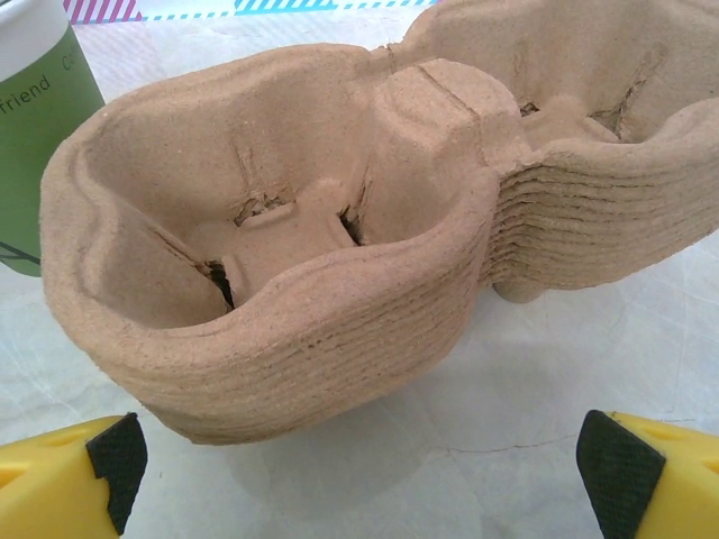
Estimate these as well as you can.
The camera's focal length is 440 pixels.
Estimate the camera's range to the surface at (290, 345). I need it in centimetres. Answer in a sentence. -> The surface at (290, 345) lies at roughly 8.2 centimetres from the camera.
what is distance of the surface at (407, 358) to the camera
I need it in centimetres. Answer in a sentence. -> Measured from the camera, the surface at (407, 358) is 10.7 centimetres away.
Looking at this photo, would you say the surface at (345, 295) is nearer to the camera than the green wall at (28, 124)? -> yes
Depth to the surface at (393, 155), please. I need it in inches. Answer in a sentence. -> The surface at (393, 155) sits 4.7 inches from the camera.
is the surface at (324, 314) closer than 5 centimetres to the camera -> no
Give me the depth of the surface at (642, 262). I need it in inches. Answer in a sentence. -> The surface at (642, 262) lies at roughly 5.2 inches from the camera.
